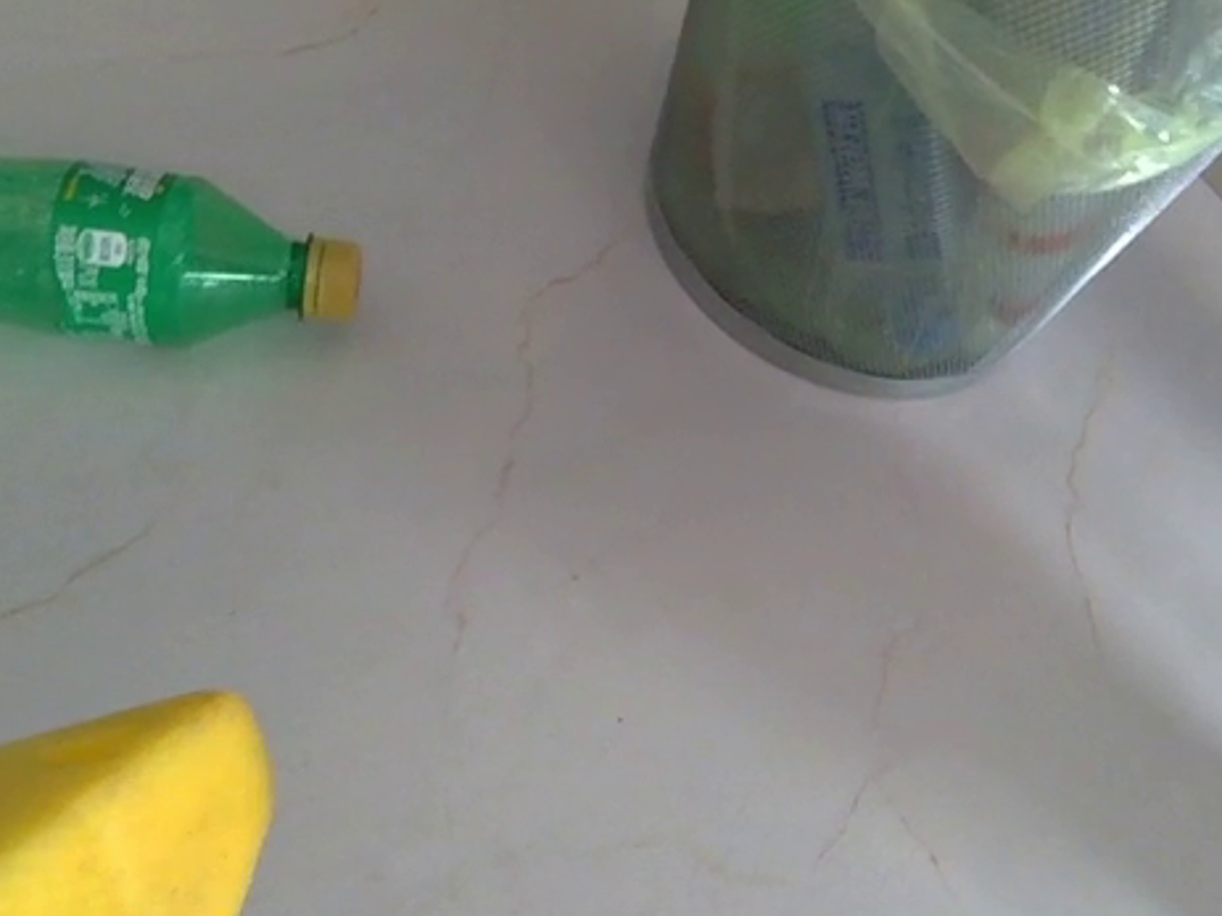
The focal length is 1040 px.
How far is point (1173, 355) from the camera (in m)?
0.57
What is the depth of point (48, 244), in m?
0.33
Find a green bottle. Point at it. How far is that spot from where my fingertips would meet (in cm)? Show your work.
Where the fingertips would meet: pixel (779, 743), depth ~ 9.4 cm
Green bottle: pixel (59, 246), depth ~ 33.2 cm
Forward = object depth - fingertip depth = 33.2 - 9.4 = 23.8 cm
Right of the fingertips ~ -22.8 cm
Down from the fingertips ~ -7.1 cm
Distance = sqrt(forward**2 + right**2 + down**2) = sqrt(23.8**2 + (-22.8)**2 + (-7.1)**2) = 33.7 cm
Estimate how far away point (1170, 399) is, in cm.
55.4
